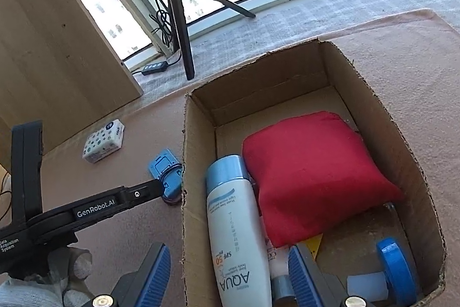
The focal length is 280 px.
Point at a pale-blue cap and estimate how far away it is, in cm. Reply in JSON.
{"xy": [227, 171], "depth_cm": 23.6}
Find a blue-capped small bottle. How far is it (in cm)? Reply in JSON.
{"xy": [392, 275], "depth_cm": 13.0}
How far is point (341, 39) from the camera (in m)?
0.332
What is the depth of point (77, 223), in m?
0.170
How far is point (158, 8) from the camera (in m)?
0.447
